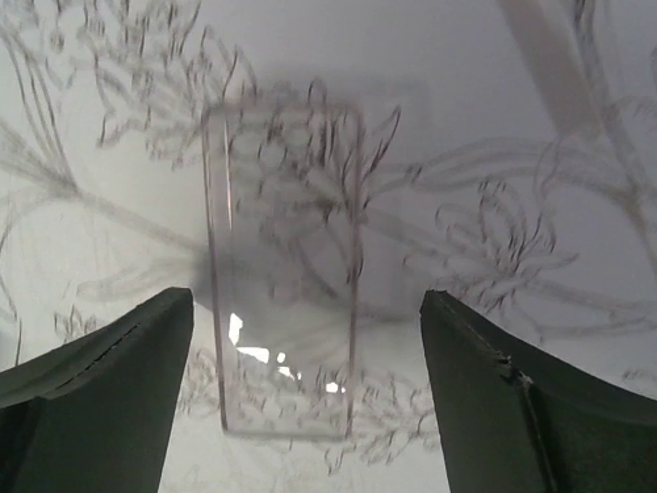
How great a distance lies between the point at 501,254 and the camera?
14.7 cm

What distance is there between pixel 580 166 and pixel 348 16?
72 mm

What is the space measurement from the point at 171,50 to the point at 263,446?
0.127m

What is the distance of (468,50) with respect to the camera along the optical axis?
12.9 cm

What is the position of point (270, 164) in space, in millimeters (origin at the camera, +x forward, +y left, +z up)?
(141, 16, 22)

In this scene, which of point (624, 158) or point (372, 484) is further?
point (372, 484)

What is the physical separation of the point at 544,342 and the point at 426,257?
4.5cm

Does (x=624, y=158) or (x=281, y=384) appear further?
(x=281, y=384)

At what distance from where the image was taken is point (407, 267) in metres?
0.150

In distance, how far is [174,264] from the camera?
15.3 centimetres

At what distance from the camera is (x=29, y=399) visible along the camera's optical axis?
6.7 centimetres

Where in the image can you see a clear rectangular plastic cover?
(288, 278)

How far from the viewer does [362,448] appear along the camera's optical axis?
173 mm

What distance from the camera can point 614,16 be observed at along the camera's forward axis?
125mm

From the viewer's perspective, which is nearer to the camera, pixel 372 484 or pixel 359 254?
pixel 359 254

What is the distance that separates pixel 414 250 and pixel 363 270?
0.016m

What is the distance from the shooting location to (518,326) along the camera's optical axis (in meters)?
0.155

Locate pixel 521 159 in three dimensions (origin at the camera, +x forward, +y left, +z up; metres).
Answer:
(0.138, -0.051, 0.023)
